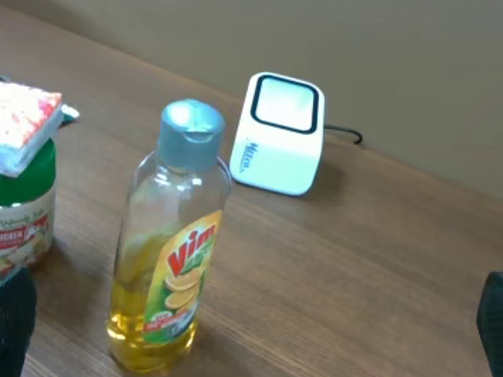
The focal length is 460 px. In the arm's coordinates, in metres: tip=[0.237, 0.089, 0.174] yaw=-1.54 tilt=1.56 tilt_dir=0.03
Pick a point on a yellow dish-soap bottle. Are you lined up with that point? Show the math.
Yellow dish-soap bottle: pixel (182, 177)
Where the gripper would land if lowered straight down: below the picture
Gap right in the picture: about -0.025 m
Gap up in the picture: about 0.123 m
Picture right, in the arm's axes = (cos(yaw), sin(yaw)) = (cos(-1.54), sin(-1.54)) = (0.031, -1.000)
Picture up, in the arm's axes = (-sin(yaw), cos(yaw)) = (1.000, 0.031)
Move = gap right * picture right + gap up * picture up = -0.025 * (0.031, -1.000) + 0.123 * (1.000, 0.031) = (0.122, 0.029) m
Target = tip + move = (0.237, 0.089) + (0.122, 0.029) = (0.359, 0.118) m
Length of the move = sqrt(0.122^2 + 0.029^2) = 0.125 m
Lined up (within 0.02 m)? 0.125 >= 0.02, so no
